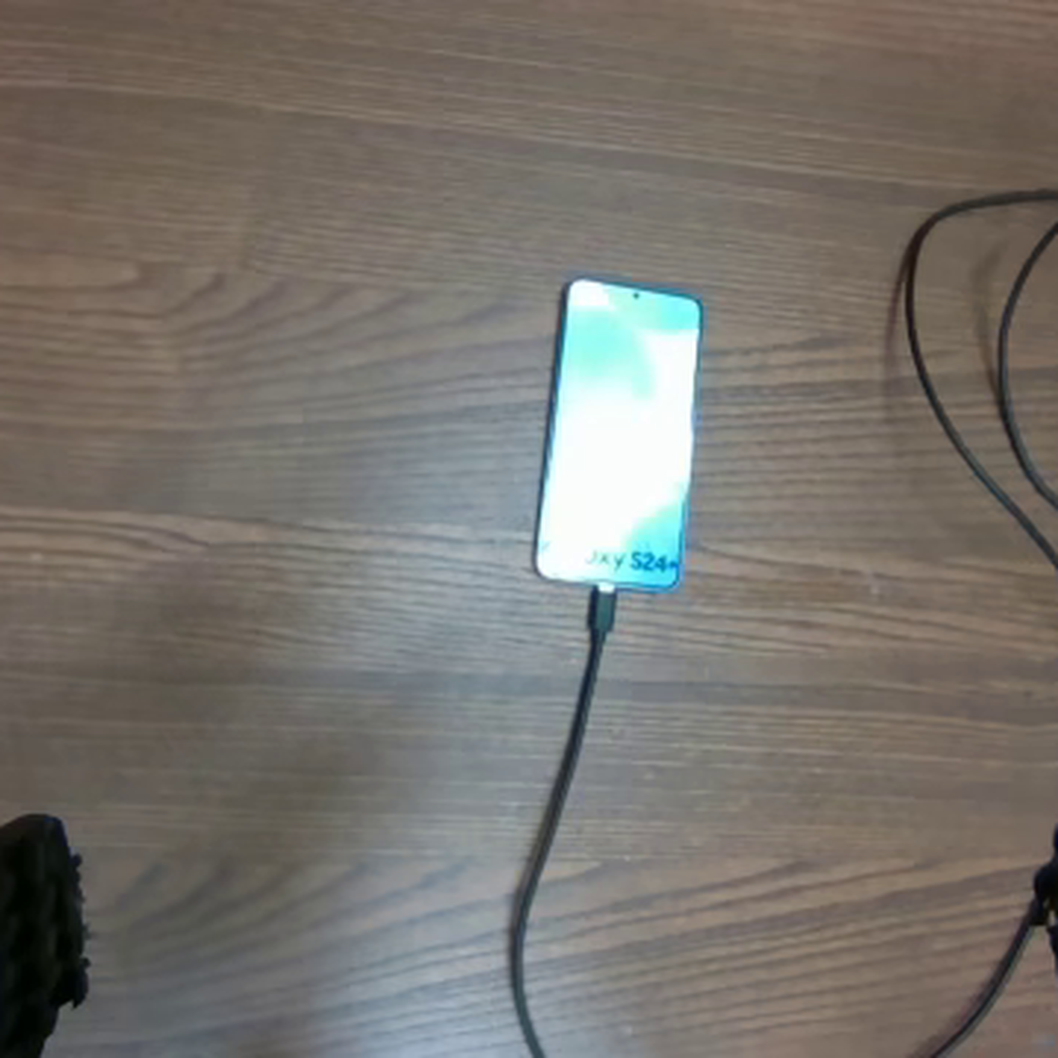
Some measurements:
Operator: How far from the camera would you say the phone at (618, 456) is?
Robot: roughly 49.0cm
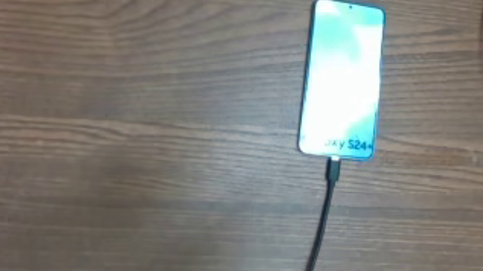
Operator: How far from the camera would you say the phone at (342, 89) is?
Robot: roughly 49.1cm
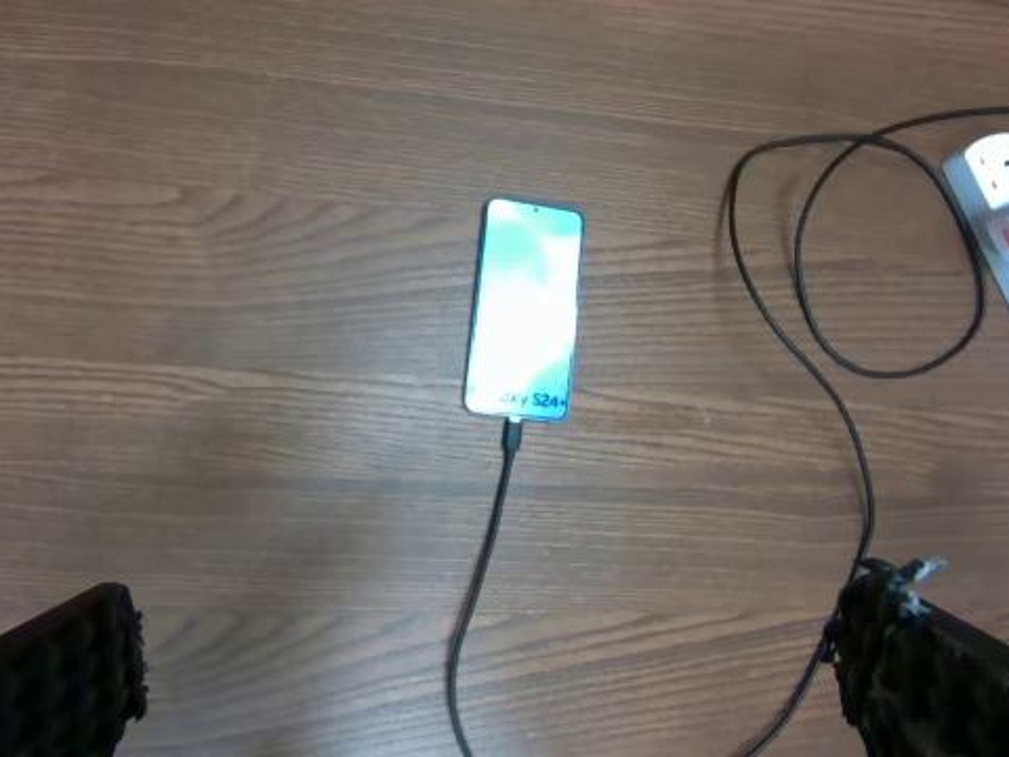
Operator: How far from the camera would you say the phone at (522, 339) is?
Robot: roughly 48.9cm
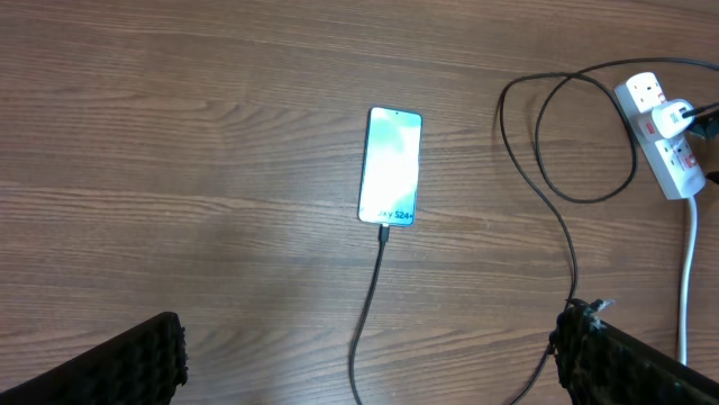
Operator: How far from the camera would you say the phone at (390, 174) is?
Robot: roughly 49.1cm
